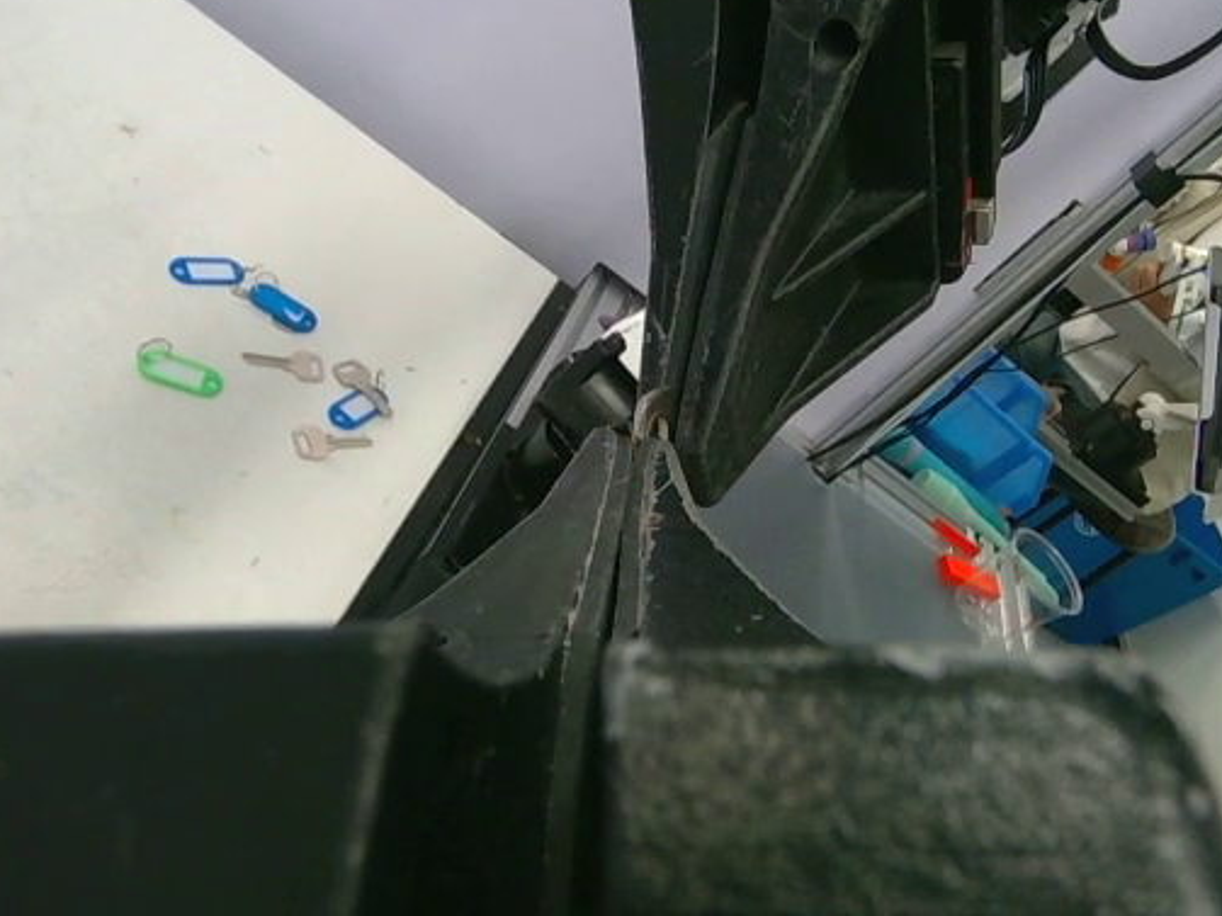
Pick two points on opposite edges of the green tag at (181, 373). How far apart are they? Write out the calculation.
Real span ≈ 5.1 cm
Opposite edges: (138, 352), (219, 392)
Apparent span = sqrt((219 - 138)^2 + (392 - 352)^2) = 90 px
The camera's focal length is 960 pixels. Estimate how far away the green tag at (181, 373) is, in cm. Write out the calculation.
Distance = focal length * real span / apparent span = 960 * 5.1 / 90 = 54.4 cm
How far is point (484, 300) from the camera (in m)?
0.798
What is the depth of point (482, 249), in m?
0.841
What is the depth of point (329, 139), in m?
0.807
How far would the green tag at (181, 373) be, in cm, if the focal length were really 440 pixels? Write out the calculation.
Distance = focal length * real span / apparent span = 440 * 5.1 / 90 = 24.9 cm
